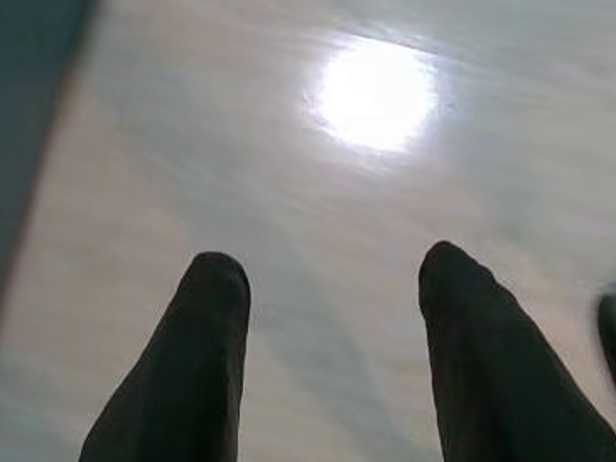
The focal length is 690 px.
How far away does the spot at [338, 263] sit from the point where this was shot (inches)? From where the picture was taken, the spot at [338, 263] is about 25.2 in away.
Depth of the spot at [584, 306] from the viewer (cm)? In this image, the depth of the spot at [584, 306] is roughly 62.4 cm.
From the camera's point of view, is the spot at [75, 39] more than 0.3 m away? yes
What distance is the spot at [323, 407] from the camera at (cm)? From the viewpoint of this photo, the spot at [323, 407] is 62.4 cm away.
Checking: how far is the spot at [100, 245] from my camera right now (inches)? Seen from the camera, the spot at [100, 245] lies at a depth of 25.8 in.
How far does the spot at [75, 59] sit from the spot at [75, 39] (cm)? A string stretched from the spot at [75, 39] to the spot at [75, 59] would measure 2.0 cm.
